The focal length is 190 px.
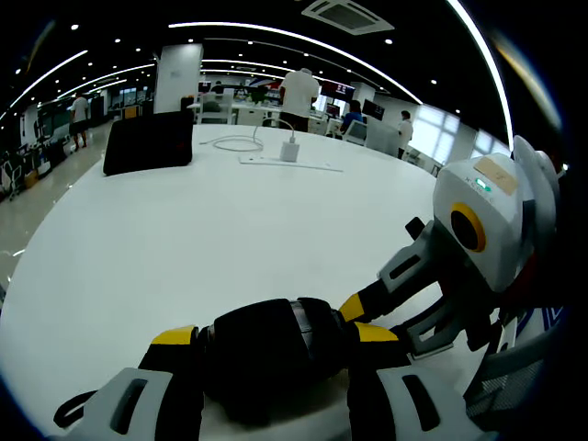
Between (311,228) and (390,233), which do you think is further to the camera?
(390,233)

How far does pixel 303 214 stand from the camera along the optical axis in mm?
296

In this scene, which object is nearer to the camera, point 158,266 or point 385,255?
point 158,266

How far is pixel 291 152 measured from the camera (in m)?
0.477

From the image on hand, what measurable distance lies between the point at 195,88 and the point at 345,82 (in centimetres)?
496.0

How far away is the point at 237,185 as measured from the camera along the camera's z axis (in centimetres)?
33.1

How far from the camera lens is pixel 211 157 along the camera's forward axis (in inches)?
16.65

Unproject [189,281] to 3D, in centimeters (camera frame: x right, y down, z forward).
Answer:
(-9.0, 4.8, 16.9)

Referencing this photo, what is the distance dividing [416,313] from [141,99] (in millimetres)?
6216

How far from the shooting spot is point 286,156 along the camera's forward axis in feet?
1.573

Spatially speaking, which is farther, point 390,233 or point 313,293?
point 390,233

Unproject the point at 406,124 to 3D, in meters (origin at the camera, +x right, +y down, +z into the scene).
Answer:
(2.431, -2.126, 2.840)

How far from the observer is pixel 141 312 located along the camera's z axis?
129mm

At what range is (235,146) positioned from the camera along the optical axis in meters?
0.522

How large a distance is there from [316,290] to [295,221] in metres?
0.115

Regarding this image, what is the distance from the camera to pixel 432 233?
125 mm

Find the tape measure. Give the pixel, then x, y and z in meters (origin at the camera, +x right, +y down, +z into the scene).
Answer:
(277, 353), at (-0.003, 0.048, 0.067)

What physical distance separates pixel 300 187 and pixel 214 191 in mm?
162
